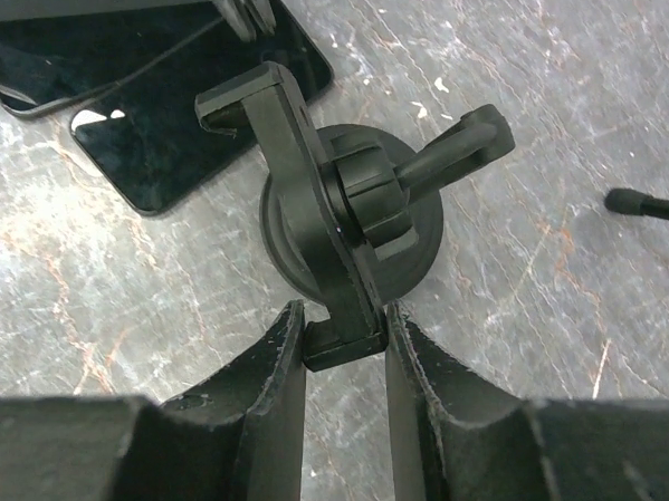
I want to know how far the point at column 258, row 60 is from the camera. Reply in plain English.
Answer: The camera sees the point at column 258, row 60 at a depth of 294 mm.
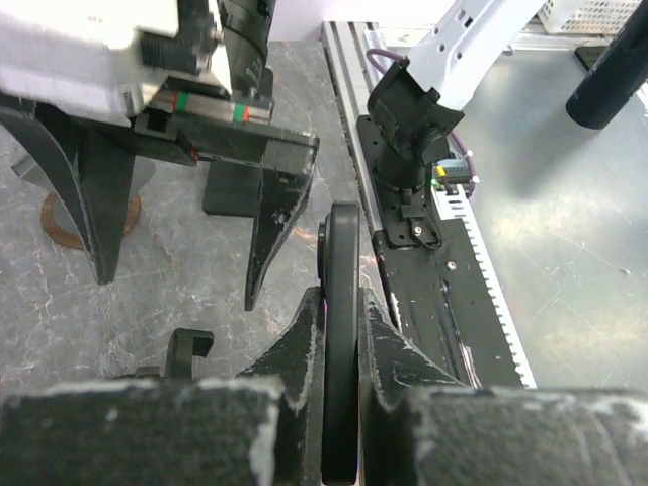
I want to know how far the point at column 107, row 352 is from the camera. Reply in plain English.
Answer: The camera sees the point at column 107, row 352 at a depth of 407 mm.
